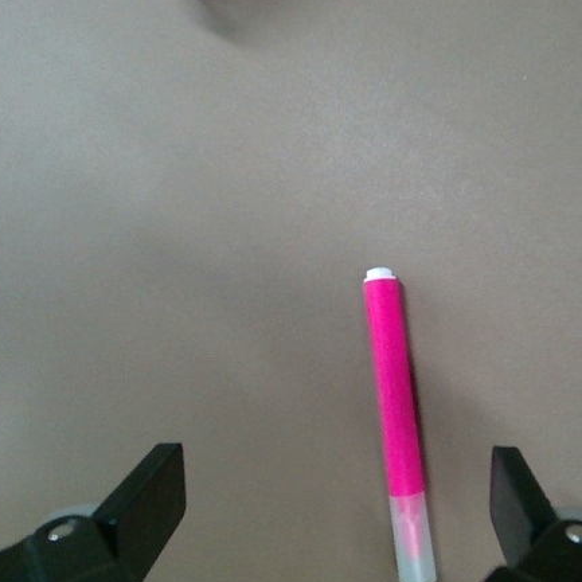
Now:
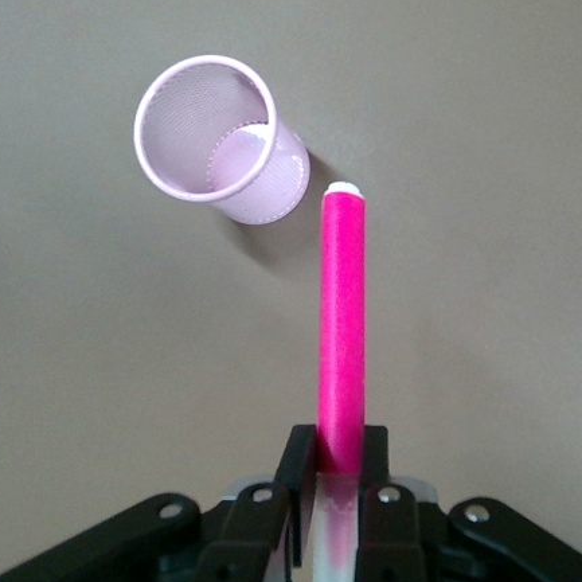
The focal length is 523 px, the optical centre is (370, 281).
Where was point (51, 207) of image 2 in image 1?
[26, 35]
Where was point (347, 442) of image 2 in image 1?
moved
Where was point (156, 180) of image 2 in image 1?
out of view
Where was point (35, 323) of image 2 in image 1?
[1, 159]
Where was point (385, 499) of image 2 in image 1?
on the gripper
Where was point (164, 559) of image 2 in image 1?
on the gripper
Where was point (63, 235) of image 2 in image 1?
[34, 61]
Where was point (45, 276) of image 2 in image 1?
[14, 107]
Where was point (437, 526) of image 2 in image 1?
on the gripper
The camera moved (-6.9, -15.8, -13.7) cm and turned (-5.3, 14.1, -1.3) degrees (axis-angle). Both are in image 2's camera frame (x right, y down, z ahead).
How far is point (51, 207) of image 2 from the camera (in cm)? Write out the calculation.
Same point in image 1: (26, 35)
Lens distortion: small
Without the rotation = (26, 35) rotated by (5.3, -14.1, 1.3) degrees = (-222, -109)
Disparity in y = -109 - 207 = -316 px
Pixels from centre = -109 - 281 = -390 px
Depth = (focal length * move down - pixels from centre * move ahead) / disparity = (523 * (-15.8) - (-390) * (-13.7)) / (-316) = (-8263.4 - 5343) / (-316) = -13606.4 / (-316) = 43.1 cm
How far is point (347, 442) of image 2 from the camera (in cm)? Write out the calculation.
Same point in image 1: it moved, so can't triangulate
Estimated depth ≈ 15.2 cm
